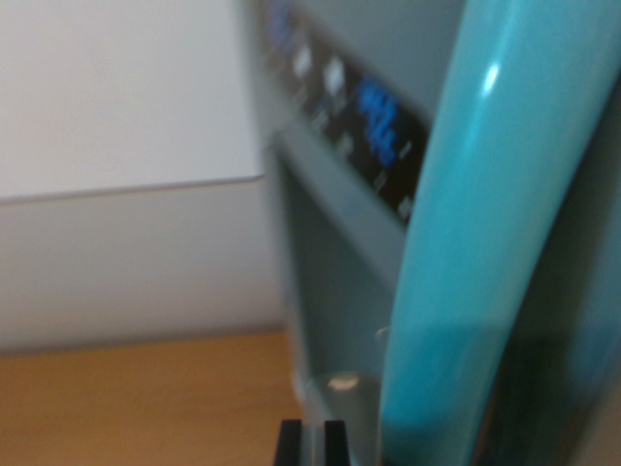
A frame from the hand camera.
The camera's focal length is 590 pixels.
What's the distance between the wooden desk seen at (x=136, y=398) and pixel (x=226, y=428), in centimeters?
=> 9.2 cm
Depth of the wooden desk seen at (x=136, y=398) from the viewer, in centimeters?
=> 53.2 cm
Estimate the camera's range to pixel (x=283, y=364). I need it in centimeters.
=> 54.5 cm
